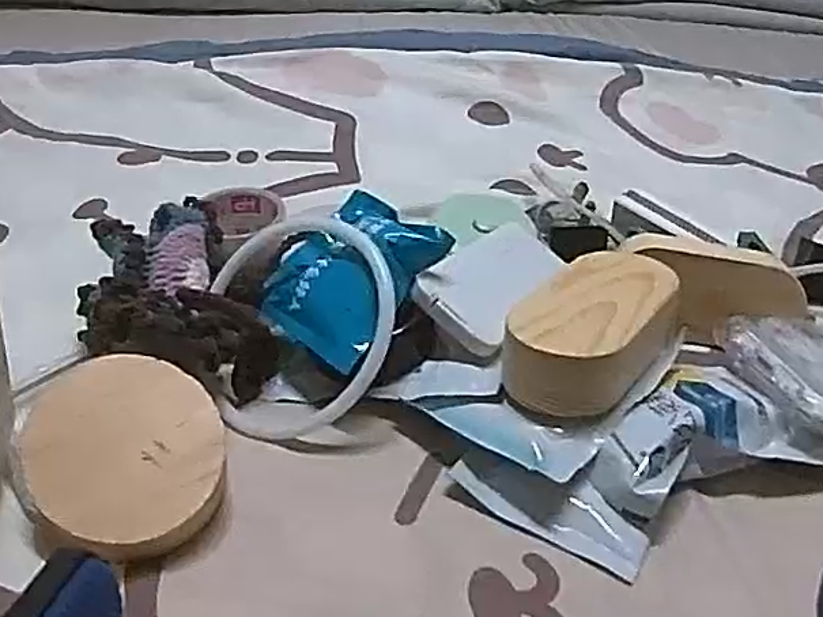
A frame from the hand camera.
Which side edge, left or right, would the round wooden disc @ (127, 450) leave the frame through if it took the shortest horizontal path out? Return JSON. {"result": "left"}
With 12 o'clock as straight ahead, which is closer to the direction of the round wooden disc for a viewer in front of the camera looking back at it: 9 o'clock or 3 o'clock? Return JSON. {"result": "3 o'clock"}
